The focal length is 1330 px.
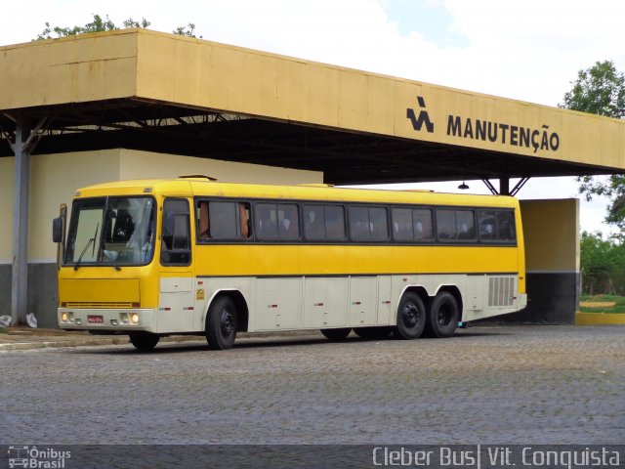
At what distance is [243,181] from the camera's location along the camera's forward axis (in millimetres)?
31984

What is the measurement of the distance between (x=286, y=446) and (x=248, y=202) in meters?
14.4

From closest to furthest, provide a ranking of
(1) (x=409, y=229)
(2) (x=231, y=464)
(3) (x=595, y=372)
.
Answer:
1. (2) (x=231, y=464)
2. (3) (x=595, y=372)
3. (1) (x=409, y=229)

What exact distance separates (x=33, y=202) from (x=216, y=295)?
797 cm

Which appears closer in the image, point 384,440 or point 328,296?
point 384,440

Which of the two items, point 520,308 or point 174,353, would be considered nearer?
point 174,353

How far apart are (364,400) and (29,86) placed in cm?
1598

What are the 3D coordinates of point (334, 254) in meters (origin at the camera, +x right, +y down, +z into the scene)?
(0.43, 0.39, 26.23)

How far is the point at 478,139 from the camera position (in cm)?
3541

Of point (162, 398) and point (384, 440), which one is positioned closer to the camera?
point (384, 440)

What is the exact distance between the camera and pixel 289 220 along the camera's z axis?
25406 millimetres

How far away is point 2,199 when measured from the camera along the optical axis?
30.9 m

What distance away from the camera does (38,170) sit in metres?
30.1

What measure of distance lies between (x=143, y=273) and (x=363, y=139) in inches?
596

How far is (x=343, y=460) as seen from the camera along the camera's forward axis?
9.53 m

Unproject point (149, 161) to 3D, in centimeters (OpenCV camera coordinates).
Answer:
(-359, -161, 2938)

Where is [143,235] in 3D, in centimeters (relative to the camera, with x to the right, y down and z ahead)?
(-291, 3, 2284)

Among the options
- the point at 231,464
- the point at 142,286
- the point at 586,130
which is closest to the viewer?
the point at 231,464

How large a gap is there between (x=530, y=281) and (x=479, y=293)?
12401 mm

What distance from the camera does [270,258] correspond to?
2478 centimetres

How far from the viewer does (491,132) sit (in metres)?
35.9

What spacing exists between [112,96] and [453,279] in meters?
8.44

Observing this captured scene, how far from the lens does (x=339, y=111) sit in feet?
101
